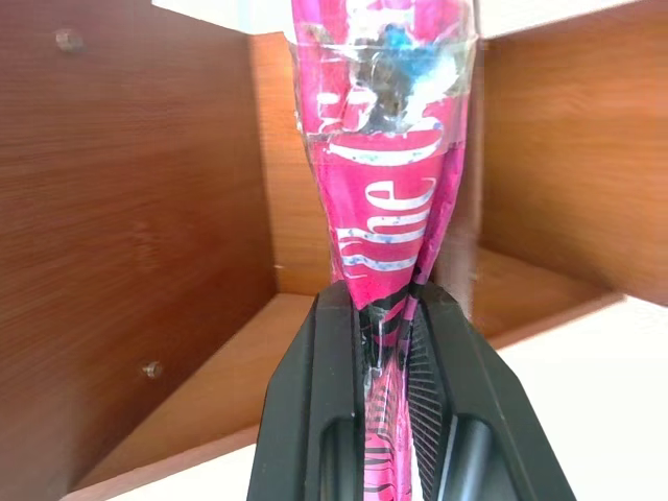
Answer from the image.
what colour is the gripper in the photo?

the gripper is dark grey, close to black.

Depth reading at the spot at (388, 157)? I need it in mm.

Around 64 millimeters.

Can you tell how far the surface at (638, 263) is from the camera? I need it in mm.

The surface at (638, 263) sits about 244 millimeters away.

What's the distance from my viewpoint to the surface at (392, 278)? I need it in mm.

75 millimeters from the camera.

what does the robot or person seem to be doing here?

holding up a wrapper or packet

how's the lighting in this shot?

bright, with washed-out white areas

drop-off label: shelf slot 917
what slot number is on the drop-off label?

slot 917

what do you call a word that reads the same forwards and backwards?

it's called a palindrome.

